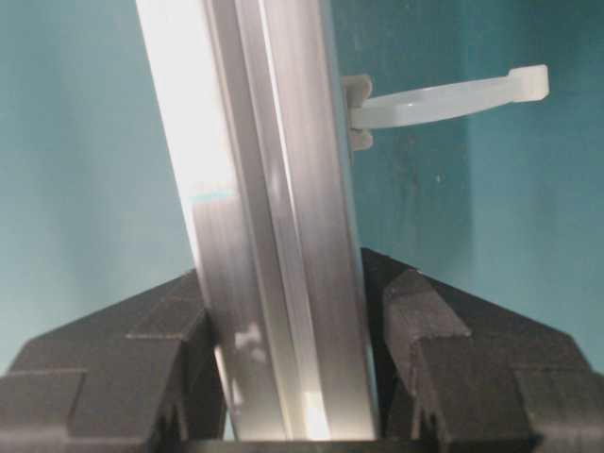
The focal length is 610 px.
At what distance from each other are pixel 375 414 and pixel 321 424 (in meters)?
0.011

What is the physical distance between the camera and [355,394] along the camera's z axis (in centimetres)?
11.8

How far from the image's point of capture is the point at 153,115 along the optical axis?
22.6cm

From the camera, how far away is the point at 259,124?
4.27 inches

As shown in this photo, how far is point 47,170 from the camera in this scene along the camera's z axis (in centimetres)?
23.6

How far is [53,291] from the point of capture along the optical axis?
0.845 ft

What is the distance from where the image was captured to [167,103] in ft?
0.346

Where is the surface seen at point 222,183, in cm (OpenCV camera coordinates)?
(-1.4, -0.9, 11.0)

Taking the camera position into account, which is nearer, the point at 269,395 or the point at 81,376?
the point at 81,376

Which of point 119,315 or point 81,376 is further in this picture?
point 119,315

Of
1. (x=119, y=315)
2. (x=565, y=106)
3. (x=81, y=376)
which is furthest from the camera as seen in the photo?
(x=565, y=106)

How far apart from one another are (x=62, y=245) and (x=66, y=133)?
47 millimetres

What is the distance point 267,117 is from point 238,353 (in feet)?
0.147

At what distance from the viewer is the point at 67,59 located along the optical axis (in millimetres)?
218

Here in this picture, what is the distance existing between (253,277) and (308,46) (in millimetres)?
42

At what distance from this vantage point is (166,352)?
0.090 meters

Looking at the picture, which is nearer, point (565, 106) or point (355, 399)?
point (355, 399)

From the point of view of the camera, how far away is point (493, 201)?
234 millimetres

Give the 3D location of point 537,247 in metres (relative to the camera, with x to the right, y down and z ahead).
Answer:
(0.094, 0.005, 0.241)

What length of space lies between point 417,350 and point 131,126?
16.7 cm

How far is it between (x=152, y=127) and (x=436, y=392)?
0.568ft

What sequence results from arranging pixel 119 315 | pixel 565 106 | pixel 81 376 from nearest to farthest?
pixel 81 376 → pixel 119 315 → pixel 565 106

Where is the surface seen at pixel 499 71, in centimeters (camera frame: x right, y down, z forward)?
(7.1, -5.8, 21.5)
